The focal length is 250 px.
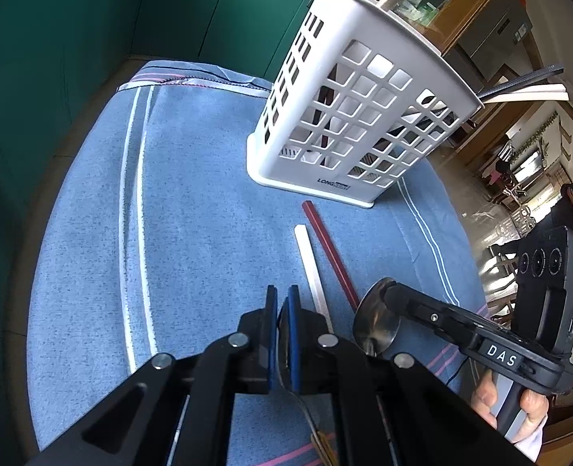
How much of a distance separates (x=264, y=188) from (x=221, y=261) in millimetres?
76

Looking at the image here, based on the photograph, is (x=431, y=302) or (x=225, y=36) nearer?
(x=431, y=302)

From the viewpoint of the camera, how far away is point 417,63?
10.6 centimetres

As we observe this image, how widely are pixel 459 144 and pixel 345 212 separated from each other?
4685mm

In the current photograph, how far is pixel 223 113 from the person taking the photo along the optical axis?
0.22 m

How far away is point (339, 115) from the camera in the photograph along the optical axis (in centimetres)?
14.6

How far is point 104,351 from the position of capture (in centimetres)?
9.1

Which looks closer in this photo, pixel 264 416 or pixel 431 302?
pixel 264 416

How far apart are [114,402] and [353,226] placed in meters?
0.22

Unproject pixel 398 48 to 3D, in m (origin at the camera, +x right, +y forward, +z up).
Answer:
(0.064, 0.099, 0.103)

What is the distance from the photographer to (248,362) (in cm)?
7.3

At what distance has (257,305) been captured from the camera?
14.7cm

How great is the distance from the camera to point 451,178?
8.264 feet

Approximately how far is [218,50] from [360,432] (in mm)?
1563

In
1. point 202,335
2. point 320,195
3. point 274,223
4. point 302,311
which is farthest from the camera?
point 320,195

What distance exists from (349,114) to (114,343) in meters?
0.20

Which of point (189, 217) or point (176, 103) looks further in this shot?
point (176, 103)

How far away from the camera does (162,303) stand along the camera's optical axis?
0.12 m

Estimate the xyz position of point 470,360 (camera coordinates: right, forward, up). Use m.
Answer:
(0.226, 0.210, -0.157)

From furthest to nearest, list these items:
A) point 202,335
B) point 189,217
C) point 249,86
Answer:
point 249,86 → point 189,217 → point 202,335

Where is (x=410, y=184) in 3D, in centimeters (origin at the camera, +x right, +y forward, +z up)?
(18.0, 32.2, 6.9)

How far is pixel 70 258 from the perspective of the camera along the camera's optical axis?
0.337 feet

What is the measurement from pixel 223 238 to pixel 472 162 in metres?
4.72
